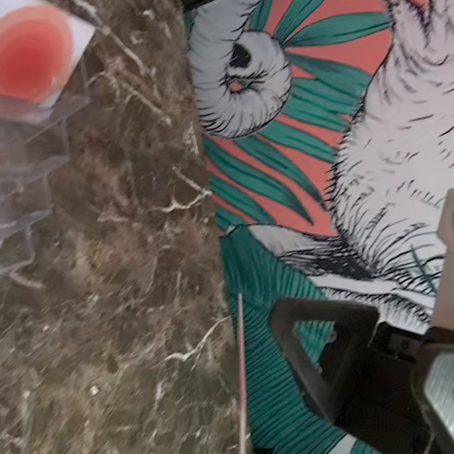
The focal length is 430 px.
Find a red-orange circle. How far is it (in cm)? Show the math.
Position in the image: (19, 66)
Endpoints: (13, 97), (33, 6)
Span in pixels = sqrt((33 - 13)^2 + (97 - 6)^2) = 93 px
True span: about 4.1 cm
Distance from the camera = focal length * true span / span in pixels = 430 * 4.1 / 93 = 19.0 cm
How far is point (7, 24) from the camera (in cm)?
17.9
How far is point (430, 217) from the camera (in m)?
0.619
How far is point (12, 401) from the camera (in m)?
0.274
